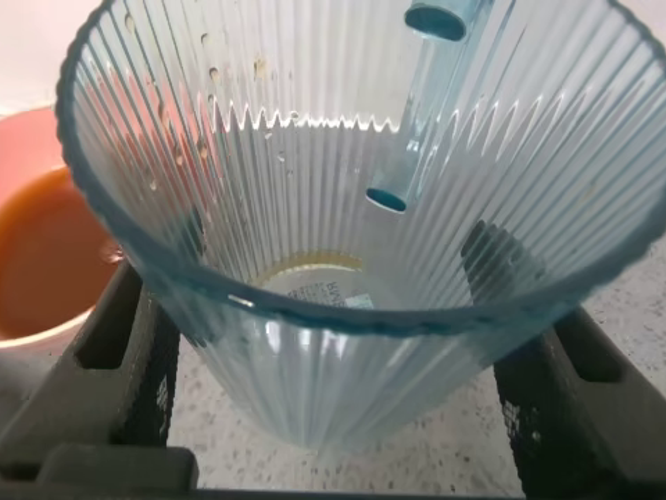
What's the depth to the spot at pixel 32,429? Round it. approximately 6 cm
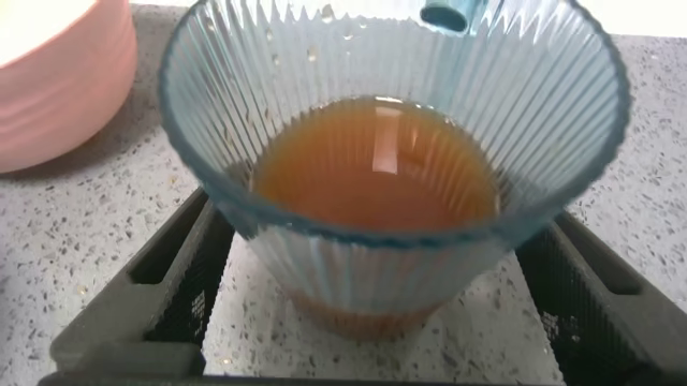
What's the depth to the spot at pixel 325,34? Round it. approximately 12 cm
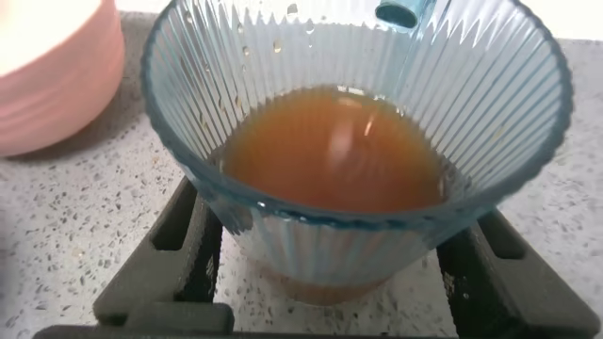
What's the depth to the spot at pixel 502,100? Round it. approximately 9 cm
